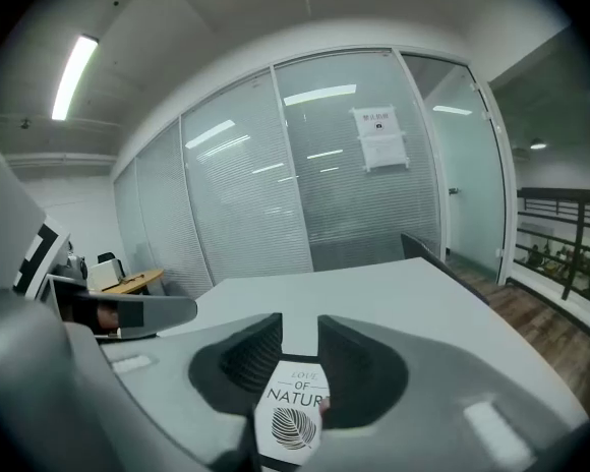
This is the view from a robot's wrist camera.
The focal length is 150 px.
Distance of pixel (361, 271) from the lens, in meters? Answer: 0.622 m
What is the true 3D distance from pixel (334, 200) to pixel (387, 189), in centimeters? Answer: 42.9 cm
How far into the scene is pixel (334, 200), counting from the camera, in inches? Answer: 46.0 in
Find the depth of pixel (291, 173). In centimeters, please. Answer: 119.4 cm
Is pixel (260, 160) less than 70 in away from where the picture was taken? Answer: Yes
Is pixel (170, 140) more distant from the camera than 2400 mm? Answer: No
